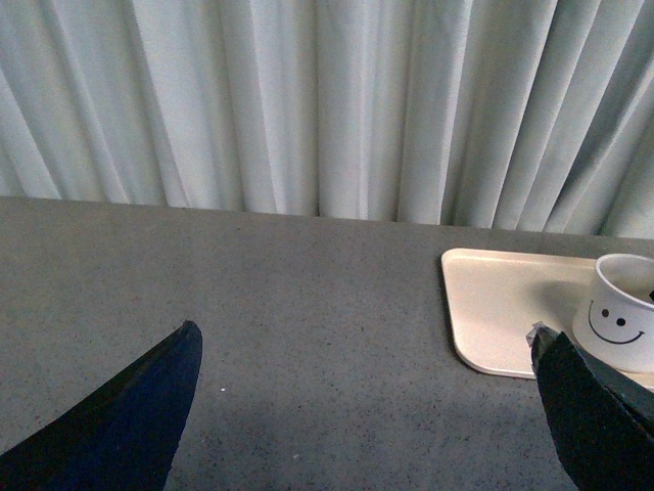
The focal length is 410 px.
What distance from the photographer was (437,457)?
12.70 inches

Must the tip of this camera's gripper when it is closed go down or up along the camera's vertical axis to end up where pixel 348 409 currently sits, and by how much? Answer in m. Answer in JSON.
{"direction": "down", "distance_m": 0.119}

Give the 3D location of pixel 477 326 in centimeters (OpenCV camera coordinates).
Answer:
(17.0, 8.5, 45.8)

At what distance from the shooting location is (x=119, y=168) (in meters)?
0.699

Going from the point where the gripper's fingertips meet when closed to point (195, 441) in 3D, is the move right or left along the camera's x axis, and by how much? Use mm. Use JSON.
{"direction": "left", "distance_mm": 116}

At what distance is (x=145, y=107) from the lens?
0.621 meters

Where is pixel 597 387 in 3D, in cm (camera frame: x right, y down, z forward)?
(5.1, 2.6, 7.7)

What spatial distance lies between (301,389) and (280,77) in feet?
1.438

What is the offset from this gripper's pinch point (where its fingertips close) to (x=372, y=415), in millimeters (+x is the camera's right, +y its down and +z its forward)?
(31, 122, 254)

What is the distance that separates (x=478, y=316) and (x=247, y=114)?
427mm

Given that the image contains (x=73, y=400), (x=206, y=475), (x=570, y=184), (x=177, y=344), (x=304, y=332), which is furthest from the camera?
(x=570, y=184)

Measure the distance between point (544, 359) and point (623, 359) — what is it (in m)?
0.385

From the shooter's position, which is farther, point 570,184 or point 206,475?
point 570,184

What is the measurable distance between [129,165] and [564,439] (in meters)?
0.754

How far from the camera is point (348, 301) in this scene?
19.57 inches

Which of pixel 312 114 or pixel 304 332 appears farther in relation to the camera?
pixel 312 114

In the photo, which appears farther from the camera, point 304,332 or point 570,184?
point 570,184

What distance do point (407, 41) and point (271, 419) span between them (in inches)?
19.68

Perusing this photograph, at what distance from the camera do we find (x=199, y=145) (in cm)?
66.5

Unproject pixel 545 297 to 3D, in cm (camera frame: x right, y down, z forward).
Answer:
(27.4, 5.7, 50.8)

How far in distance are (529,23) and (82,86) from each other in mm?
618

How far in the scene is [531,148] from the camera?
0.570 metres

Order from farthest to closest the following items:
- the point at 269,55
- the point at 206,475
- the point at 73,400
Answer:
the point at 269,55 → the point at 73,400 → the point at 206,475

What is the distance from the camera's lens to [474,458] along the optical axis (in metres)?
0.321

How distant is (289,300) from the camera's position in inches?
19.61

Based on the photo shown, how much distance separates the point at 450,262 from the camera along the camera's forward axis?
57.6 cm

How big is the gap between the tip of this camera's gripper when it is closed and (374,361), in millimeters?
324
